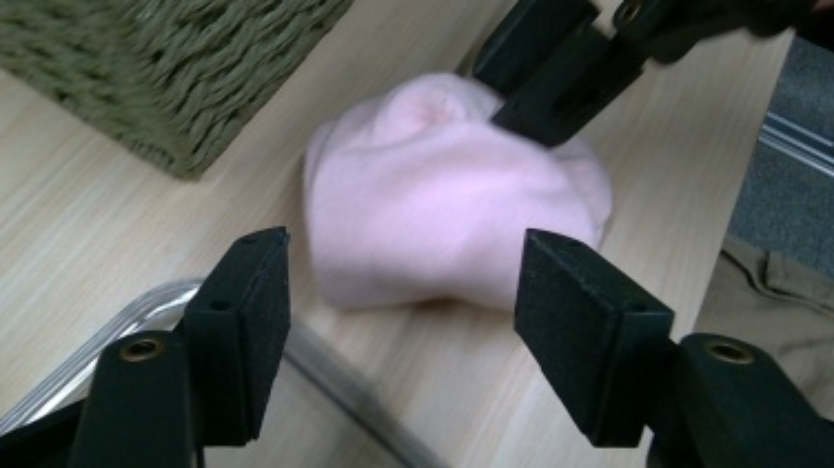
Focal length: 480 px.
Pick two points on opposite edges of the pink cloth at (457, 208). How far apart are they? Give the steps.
Physical size ≈ 6.9 cm
Opposite edges: (455, 299), (461, 79)
Apparent size = √((461 − 455)² + (299 − 79)²) = 220 px
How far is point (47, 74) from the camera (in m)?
0.161
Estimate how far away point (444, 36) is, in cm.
21.2
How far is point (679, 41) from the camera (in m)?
0.118
